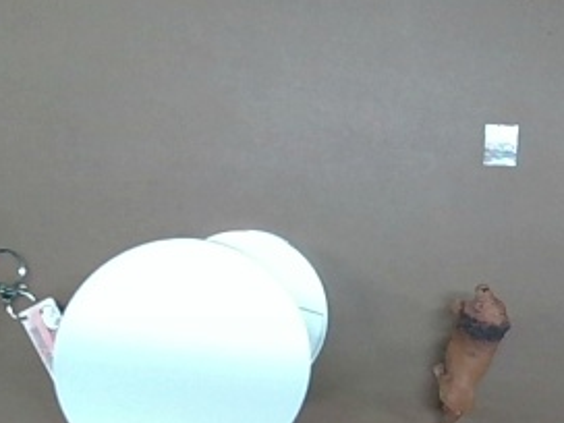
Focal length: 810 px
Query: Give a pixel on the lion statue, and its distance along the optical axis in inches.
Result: (x=467, y=363), 21.3 inches
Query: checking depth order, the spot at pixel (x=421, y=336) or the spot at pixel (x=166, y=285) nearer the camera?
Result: The spot at pixel (x=166, y=285), by the look of it.
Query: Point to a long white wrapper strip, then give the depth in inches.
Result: I can't see the long white wrapper strip here.
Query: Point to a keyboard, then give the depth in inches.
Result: This photo doesn't show any keyboard.
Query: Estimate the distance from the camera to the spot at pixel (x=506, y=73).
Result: Around 22.9 inches.
